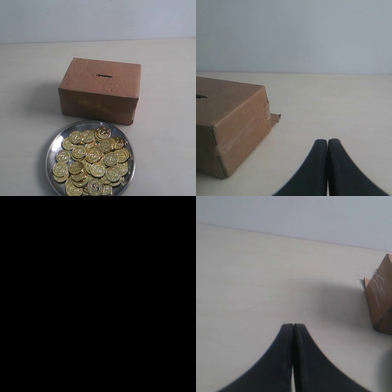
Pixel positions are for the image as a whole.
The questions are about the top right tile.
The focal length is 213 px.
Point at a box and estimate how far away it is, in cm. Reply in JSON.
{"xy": [227, 126], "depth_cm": 31.6}
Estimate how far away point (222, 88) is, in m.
0.382
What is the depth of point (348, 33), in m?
0.617
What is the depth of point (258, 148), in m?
0.403
